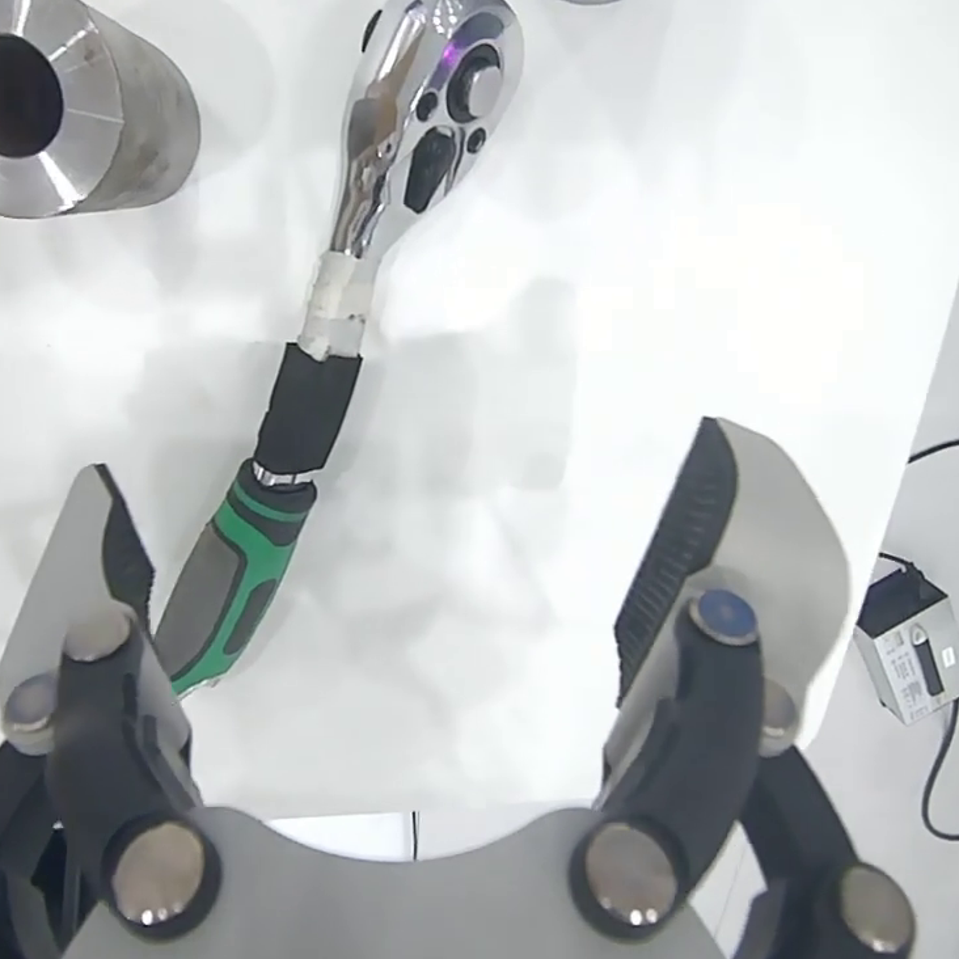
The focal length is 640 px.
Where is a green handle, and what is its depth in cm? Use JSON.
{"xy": [231, 574], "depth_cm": 16.6}
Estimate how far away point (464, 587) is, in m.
0.205
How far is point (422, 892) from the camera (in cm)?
6.1
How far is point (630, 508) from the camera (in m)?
0.199
